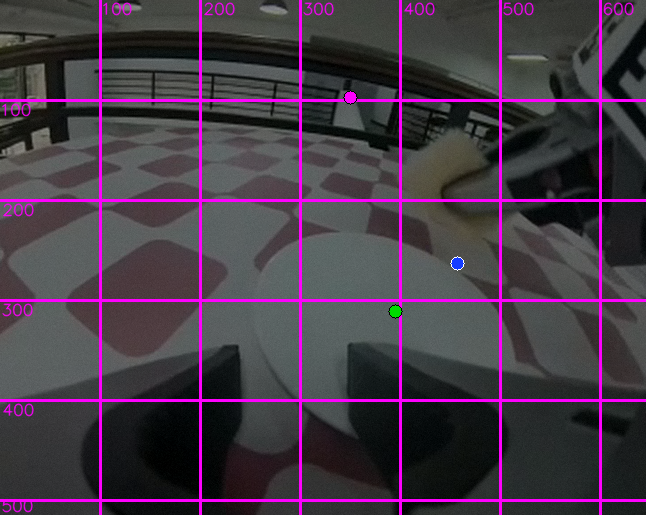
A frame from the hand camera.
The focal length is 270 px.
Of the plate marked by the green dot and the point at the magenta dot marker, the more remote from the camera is the point at the magenta dot marker.
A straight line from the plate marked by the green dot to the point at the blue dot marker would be 10.8 centimeters long.
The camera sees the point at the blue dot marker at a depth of 23.4 centimeters.
